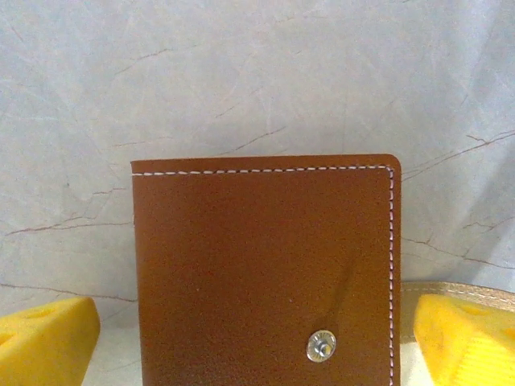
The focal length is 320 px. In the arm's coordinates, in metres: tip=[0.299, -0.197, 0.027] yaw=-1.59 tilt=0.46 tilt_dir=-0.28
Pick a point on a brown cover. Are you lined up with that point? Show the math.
Brown cover: pixel (263, 252)
Spot straight below the gripper: (255, 313)
Gap right in the image: about 0.002 m
Gap up in the image: about 0.020 m
Image right, in the arm's axes = (cos(yaw), sin(yaw)) = (cos(-1.59), sin(-1.59)) = (-0.019, -1.000)
Image up, in the arm's axes = (-sin(yaw), cos(yaw)) = (1.000, -0.019)
Move = gap right * image right + gap up * image up = 0.002 * (-0.019, -1.000) + 0.020 * (1.000, -0.019) = (0.020, -0.002) m
Target = tip + move = (0.299, -0.197) + (0.020, -0.002) = (0.319, -0.199) m
Distance to move = sqrt(0.020^2 + (-0.002)^2) = 0.02010 m
Lined up (within 0.02 m)? 0.02010 >= 0.02, so no
